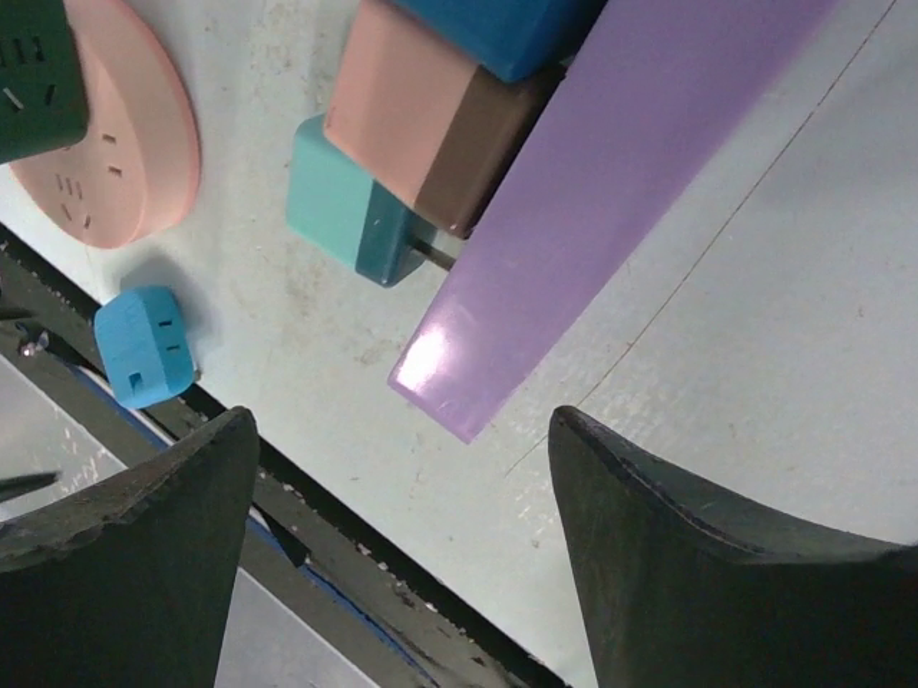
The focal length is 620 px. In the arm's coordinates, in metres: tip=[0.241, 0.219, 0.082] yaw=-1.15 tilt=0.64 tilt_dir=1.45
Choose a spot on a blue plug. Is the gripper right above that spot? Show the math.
Blue plug: pixel (138, 321)
Where the gripper would land: (449, 370)
Gap right in the picture ~ -0.188 m
Gap up in the picture ~ -0.056 m, after correcting for the viewing angle (in raw pixels, the point is above the landing spot)
Picture right, in the arm's axes = (cos(yaw), sin(yaw)) = (cos(-1.15), sin(-1.15)) = (0.408, -0.913)
Picture up, in the arm's axes = (-sin(yaw), cos(yaw)) = (0.913, 0.408)
Move = gap right * picture right + gap up * picture up = -0.188 * (0.408, -0.913) + (-0.056) * (0.913, 0.408) = (-0.128, 0.149) m
New position = tip + move = (0.241, 0.219) + (-0.128, 0.149) = (0.113, 0.368) m
Distance to move = sqrt((-0.128)**2 + 0.149**2) = 0.196 m
Lined up (within 0.02 m)? 0.196 >= 0.02, so no
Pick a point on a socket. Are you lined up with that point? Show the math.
Socket: pixel (114, 185)
Where the gripper would land: (449, 370)
Gap right in the picture ~ -0.161 m
Gap up in the picture ~ 0.020 m
Picture right, in the arm's axes = (cos(yaw), sin(yaw)) = (cos(-1.15), sin(-1.15)) = (0.408, -0.913)
Picture up, in the arm's axes = (-sin(yaw), cos(yaw)) = (0.913, 0.408)
Move = gap right * picture right + gap up * picture up = -0.161 * (0.408, -0.913) + 0.020 * (0.913, 0.408) = (-0.047, 0.155) m
New position = tip + move = (0.241, 0.219) + (-0.047, 0.155) = (0.194, 0.374) m
Distance to move = sqrt((-0.047)**2 + 0.155**2) = 0.162 m
Lined up (within 0.02 m)? 0.162 >= 0.02, so no
